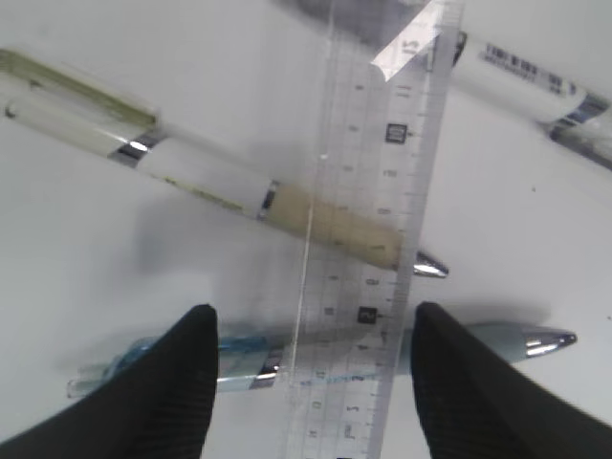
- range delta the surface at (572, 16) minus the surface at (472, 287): -0.8 inches.
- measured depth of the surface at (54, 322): 5.4 inches.
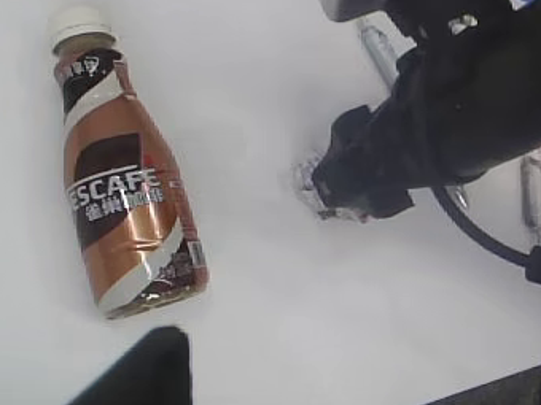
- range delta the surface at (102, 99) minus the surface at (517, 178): -4.9 inches.
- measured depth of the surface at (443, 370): 19.5 inches.
